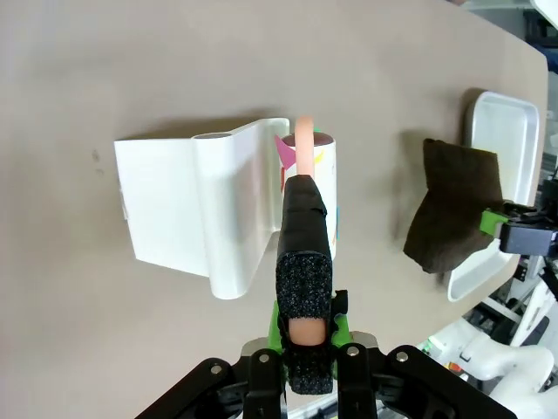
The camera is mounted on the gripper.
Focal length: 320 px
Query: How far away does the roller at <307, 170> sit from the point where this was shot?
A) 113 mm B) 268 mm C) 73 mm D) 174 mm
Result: D
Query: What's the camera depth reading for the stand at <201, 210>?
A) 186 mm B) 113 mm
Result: A
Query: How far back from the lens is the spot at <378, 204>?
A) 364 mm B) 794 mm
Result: A
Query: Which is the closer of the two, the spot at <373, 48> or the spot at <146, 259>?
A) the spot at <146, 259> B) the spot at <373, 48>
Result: A
